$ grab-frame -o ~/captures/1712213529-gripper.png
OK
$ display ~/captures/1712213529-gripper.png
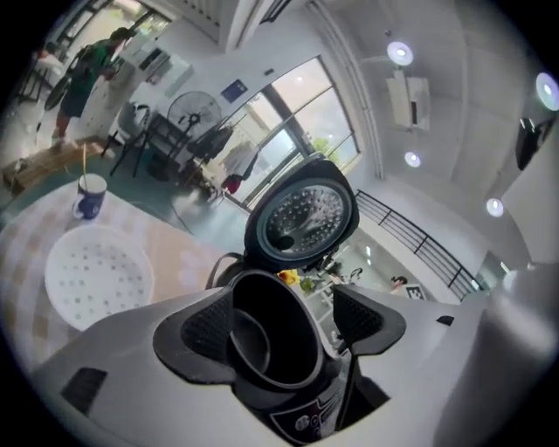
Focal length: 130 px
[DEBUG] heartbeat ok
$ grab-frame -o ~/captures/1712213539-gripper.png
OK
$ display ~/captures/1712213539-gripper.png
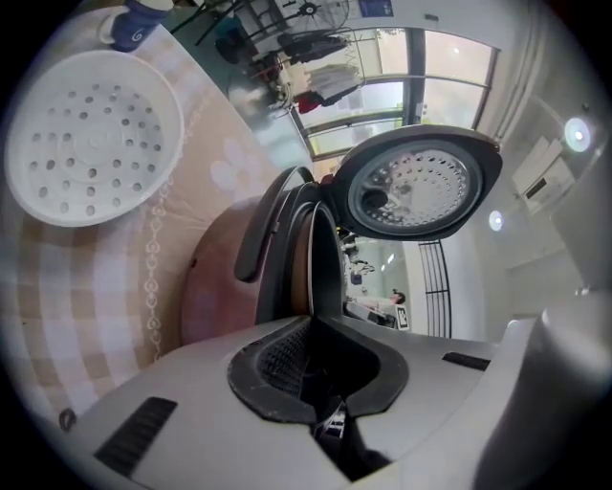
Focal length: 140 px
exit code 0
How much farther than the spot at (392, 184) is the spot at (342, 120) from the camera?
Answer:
2.24 meters
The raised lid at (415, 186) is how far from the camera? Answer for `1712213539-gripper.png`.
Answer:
0.19 meters
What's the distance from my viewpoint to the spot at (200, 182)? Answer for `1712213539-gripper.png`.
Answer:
0.20 meters
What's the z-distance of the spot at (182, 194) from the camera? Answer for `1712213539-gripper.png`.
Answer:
0.17 meters
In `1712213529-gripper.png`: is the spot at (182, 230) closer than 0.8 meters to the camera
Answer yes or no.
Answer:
No
